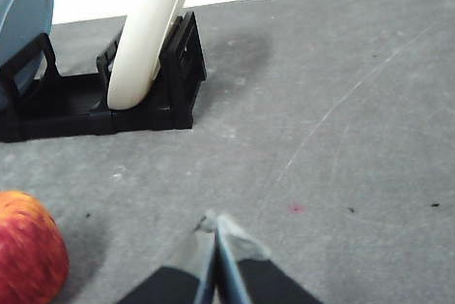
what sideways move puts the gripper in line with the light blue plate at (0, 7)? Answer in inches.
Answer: 7.4 inches left.
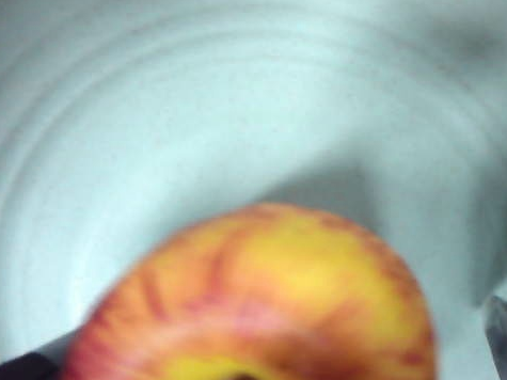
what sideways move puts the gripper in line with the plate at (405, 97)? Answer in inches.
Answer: 0.8 inches right.
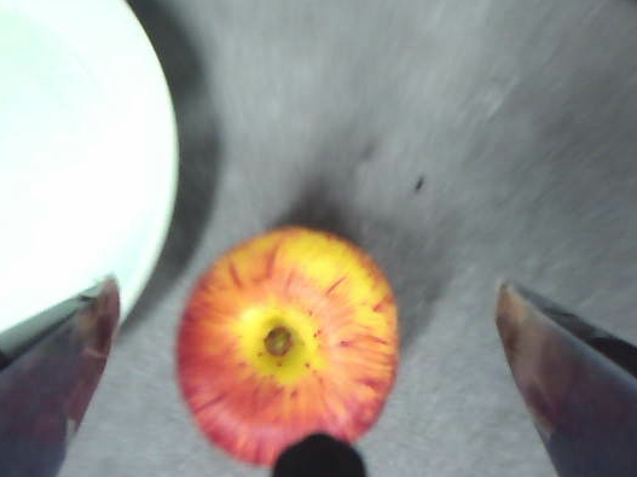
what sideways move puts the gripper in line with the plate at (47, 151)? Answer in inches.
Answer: 4.1 inches left.
